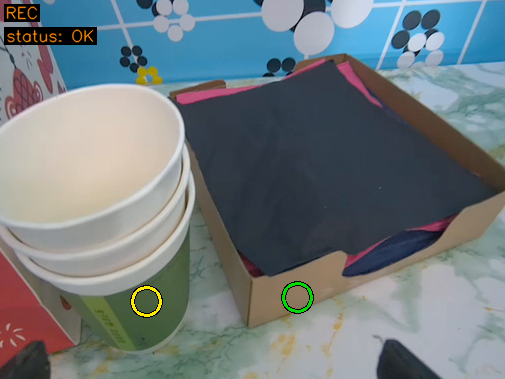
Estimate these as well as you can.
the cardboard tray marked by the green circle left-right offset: 60 mm to the right
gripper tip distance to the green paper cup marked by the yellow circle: 79 mm
